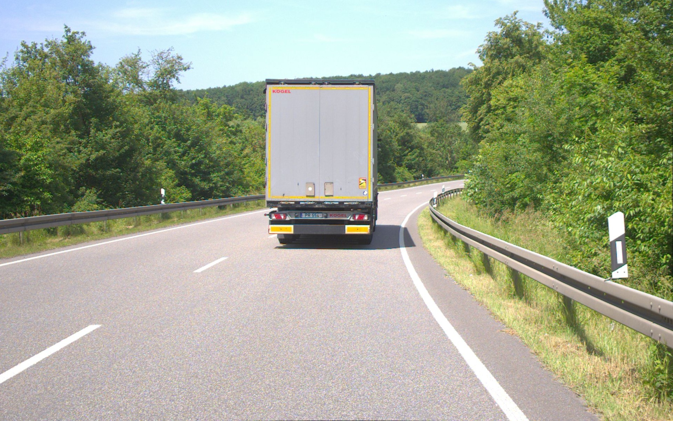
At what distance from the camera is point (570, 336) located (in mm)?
11738

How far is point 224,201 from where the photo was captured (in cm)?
5411

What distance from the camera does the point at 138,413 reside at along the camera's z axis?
8.06 m

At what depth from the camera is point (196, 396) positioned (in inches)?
344

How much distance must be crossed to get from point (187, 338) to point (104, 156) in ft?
114

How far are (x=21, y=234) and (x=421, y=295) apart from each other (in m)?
13.4

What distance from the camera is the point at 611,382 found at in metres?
8.99

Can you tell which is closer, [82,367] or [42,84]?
[82,367]

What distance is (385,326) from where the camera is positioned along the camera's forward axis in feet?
42.9

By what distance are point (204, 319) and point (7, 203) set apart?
21372 mm

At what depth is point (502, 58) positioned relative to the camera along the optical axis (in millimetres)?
71454

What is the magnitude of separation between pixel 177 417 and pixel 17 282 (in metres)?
11.2

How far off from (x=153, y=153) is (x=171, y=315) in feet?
116

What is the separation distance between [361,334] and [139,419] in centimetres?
484

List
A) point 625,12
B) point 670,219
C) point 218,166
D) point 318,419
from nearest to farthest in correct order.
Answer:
point 318,419 → point 670,219 → point 625,12 → point 218,166

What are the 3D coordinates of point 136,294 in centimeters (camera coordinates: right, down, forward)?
(-273, 121, 1654)

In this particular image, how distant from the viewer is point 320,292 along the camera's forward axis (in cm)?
1708

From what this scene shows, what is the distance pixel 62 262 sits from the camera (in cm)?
2278

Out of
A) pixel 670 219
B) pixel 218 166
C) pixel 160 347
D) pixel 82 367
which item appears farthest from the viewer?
pixel 218 166

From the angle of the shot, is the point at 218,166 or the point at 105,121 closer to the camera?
the point at 105,121

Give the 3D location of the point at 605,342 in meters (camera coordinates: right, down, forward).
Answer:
(2.71, 1.35, 12.00)

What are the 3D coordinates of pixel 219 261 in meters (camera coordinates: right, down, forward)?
(-2.24, 1.08, 23.54)

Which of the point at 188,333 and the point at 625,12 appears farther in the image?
the point at 625,12
